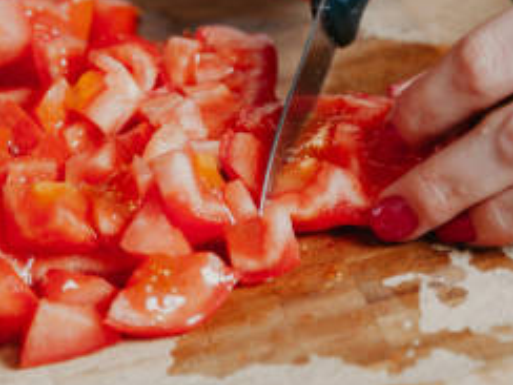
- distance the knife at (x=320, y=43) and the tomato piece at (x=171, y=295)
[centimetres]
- 10.2 cm.
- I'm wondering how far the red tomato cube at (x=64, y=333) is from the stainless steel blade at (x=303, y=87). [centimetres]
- 11.6 cm.
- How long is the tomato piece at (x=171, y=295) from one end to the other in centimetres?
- 4.0 cm.
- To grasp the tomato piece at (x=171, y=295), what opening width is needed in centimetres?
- 2.3 cm.
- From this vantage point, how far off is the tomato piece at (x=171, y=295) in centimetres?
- 52.6 cm.
